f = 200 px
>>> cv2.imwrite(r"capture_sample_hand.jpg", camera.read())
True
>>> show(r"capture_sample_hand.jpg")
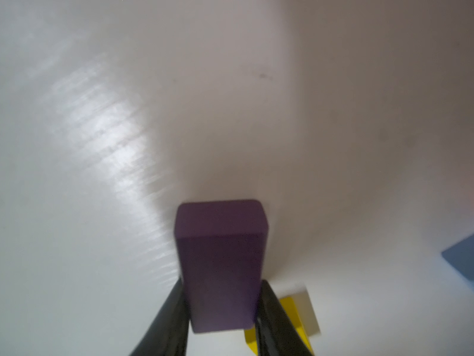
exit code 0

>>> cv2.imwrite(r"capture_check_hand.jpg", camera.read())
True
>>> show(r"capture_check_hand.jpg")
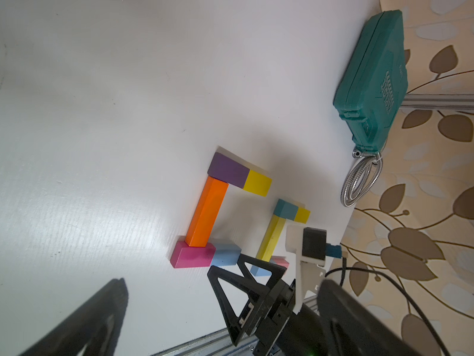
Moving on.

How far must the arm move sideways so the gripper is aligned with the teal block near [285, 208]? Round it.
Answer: 5 in right
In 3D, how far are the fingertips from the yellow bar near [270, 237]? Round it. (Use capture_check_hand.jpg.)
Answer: approx. 12 in
